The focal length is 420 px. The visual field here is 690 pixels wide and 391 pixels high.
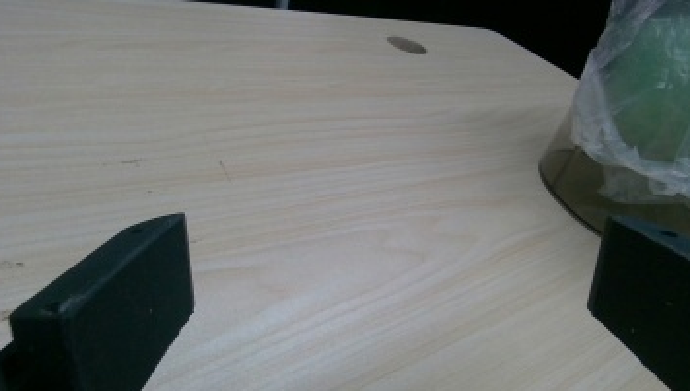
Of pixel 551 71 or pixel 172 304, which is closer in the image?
pixel 172 304

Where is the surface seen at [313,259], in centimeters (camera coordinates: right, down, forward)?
(-1.5, 3.1, 20.4)

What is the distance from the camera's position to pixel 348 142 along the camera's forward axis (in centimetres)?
29.5

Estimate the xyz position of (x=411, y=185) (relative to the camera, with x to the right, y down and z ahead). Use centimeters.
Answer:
(4.3, -0.6, 27.5)

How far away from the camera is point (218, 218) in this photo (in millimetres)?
209

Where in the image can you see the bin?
(681,113)

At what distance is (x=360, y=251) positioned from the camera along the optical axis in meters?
0.22

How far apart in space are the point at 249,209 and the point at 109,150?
0.08 meters

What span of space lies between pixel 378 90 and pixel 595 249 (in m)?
0.21

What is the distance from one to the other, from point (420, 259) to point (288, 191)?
3.23 inches

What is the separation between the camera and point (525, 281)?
0.23m

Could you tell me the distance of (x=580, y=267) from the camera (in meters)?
0.25

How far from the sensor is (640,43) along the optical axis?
0.24 meters

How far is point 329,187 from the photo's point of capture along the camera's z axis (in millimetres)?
251

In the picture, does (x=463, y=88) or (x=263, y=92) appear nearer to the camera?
(x=263, y=92)

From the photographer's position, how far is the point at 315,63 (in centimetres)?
38.7

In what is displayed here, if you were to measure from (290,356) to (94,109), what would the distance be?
19.2 cm

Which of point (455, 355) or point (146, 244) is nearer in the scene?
point (146, 244)
